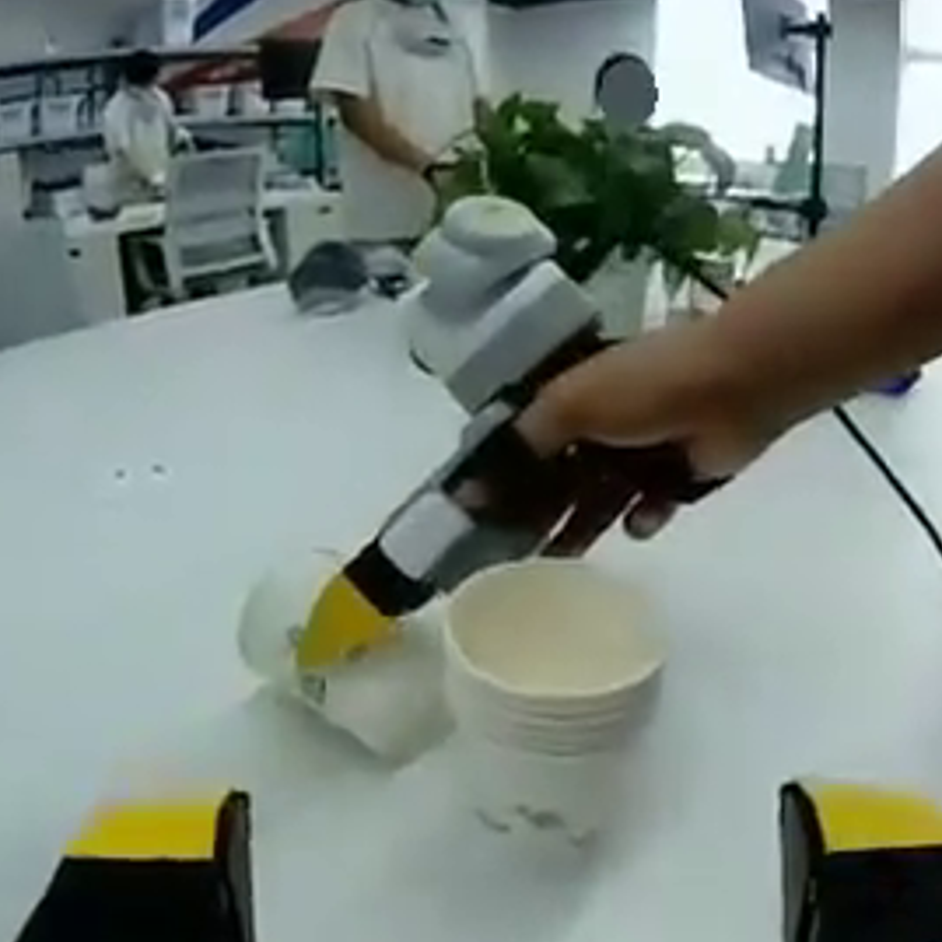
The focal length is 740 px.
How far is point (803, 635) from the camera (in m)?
0.394
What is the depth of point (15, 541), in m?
0.457
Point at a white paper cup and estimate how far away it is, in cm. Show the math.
Location: (551, 642)
Edges: (449, 702), (653, 702)
Span in the image = 653 - 449 = 204 px
Real span ≈ 6.3 cm
Distance = focal length × real span / span in the image = 740 × 6.3 / 204 = 22.9 cm
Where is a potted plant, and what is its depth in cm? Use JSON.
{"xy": [600, 183], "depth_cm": 80.5}
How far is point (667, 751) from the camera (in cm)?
31.8
